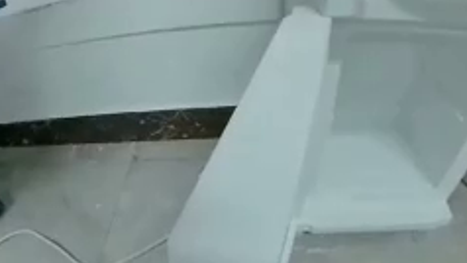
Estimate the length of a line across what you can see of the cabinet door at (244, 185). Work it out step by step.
Actual span ≈ 4.4 cm
Edges: (202, 170), (298, 206)
Span in the image = √((298 - 202)² + (206 - 170)²) = 103 px
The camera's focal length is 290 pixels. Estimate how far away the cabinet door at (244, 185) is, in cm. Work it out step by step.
Depth = focal length · actual span / span in the image = 290 · 4.4 / 103 = 12.4 cm
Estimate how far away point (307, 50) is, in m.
0.20
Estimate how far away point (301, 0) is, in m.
0.34
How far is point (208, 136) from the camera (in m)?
0.74
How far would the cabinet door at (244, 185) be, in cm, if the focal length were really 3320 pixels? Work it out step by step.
Depth = focal length · actual span / span in the image = 3320 · 4.4 / 103 = 141.8 cm
